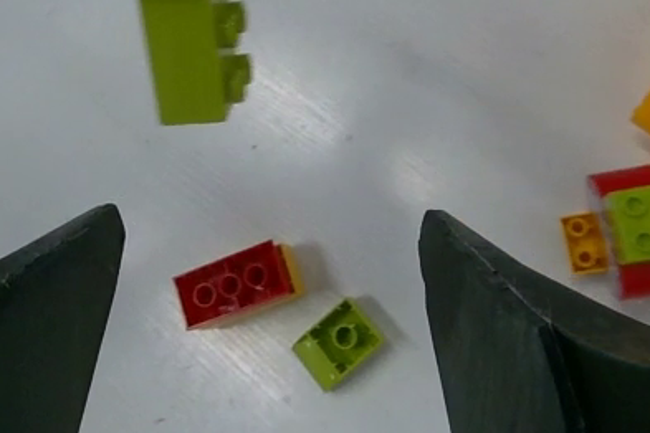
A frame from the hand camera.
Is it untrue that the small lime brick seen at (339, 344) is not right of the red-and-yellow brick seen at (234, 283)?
Yes.
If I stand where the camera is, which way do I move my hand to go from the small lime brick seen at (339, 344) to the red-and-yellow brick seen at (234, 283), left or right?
Left.
